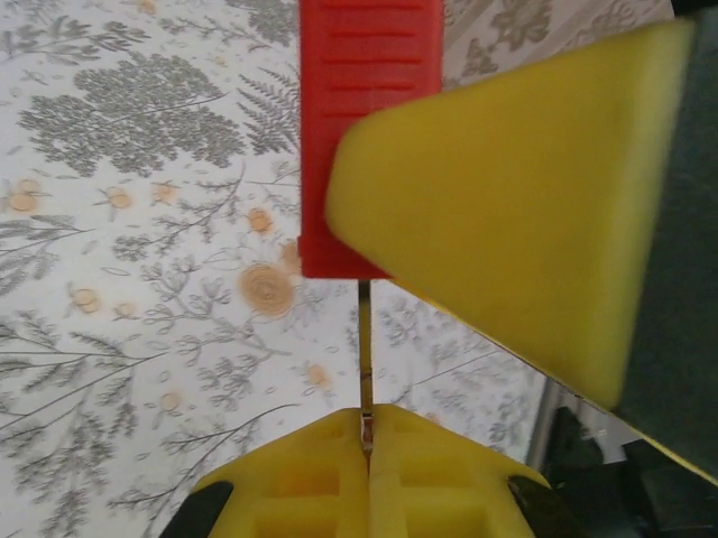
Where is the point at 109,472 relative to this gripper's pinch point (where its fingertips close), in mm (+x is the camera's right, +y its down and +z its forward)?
(-117, 57, 102)

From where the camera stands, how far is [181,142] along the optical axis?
309 millimetres

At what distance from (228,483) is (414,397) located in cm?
28.4

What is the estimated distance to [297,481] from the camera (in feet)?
0.242

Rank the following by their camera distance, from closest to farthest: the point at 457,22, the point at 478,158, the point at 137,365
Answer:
the point at 478,158
the point at 137,365
the point at 457,22

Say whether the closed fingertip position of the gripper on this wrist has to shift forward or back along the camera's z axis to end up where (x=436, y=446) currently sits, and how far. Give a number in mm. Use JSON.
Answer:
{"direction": "back", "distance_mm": 20}

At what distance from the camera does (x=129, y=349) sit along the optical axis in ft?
0.738

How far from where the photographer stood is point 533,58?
0.507 metres

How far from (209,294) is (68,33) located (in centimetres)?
20.5

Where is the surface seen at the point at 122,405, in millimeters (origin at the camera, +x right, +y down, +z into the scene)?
(-117, 66, 211)

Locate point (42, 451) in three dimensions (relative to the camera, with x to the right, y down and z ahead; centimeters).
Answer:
(-13.7, 7.8, 18.5)

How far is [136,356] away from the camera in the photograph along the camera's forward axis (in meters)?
0.225

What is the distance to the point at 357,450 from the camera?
0.072 m

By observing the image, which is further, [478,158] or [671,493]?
[671,493]

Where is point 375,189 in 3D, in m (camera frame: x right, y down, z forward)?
(0.001, -0.009, 0.050)

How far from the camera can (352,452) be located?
7.1 centimetres

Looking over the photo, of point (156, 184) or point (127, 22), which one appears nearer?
point (156, 184)

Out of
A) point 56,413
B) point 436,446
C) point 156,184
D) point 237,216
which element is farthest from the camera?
point 237,216

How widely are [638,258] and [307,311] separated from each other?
286 millimetres

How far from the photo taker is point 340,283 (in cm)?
34.1

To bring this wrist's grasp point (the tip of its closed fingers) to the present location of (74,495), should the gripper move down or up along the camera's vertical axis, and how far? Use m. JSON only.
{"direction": "down", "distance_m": 0.062}

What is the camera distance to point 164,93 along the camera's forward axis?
32.0 cm

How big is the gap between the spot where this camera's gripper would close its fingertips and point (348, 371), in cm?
21.6

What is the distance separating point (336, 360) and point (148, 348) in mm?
122

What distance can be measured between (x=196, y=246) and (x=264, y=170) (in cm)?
9.8

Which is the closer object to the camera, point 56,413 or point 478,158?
point 478,158

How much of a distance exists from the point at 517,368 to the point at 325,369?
0.769 ft
